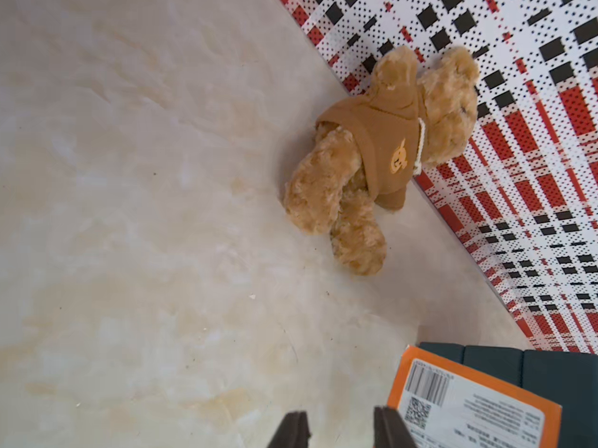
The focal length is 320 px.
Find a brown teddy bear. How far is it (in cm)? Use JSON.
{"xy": [399, 129], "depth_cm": 36.8}
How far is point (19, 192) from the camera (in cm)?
23.4
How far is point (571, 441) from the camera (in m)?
0.30
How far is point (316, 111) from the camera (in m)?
0.44
